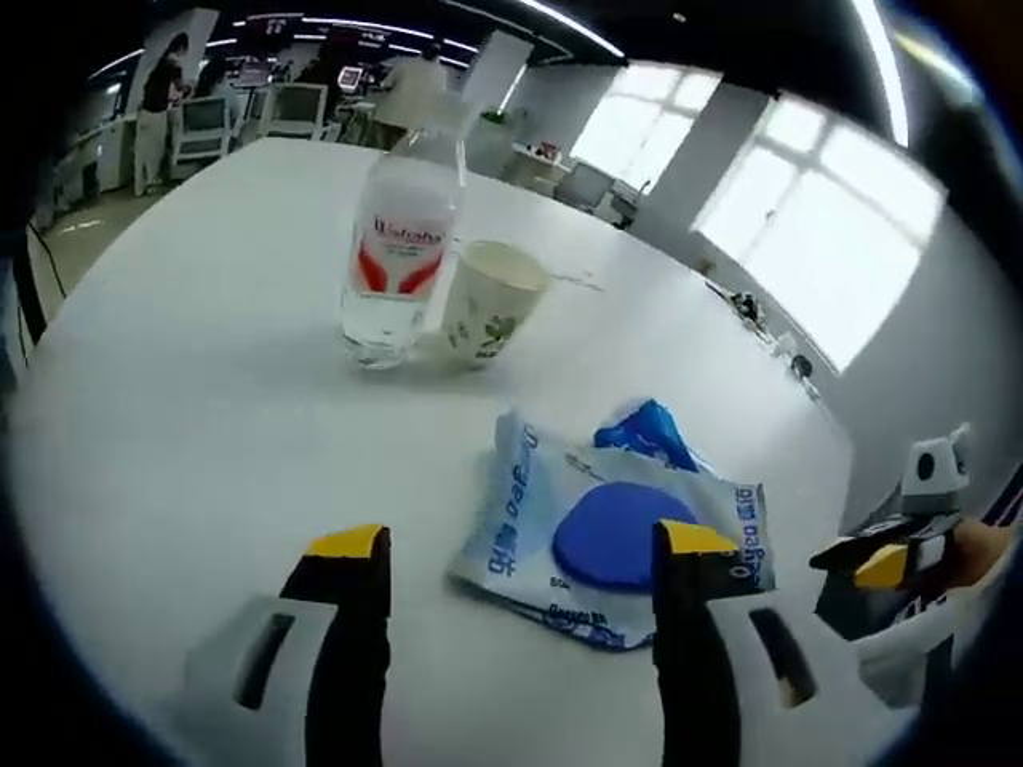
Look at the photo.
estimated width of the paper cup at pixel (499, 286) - 56mm
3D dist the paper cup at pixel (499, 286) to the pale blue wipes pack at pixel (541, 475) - 117mm
